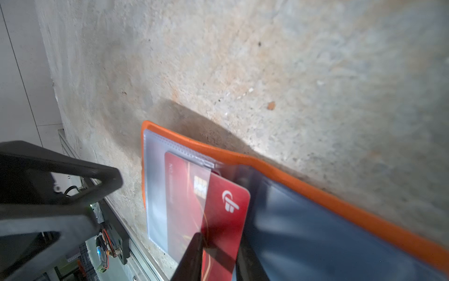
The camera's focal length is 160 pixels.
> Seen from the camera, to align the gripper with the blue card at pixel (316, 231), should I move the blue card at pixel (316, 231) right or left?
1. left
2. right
1
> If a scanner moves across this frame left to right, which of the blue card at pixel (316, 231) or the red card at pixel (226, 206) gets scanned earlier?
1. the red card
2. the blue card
1
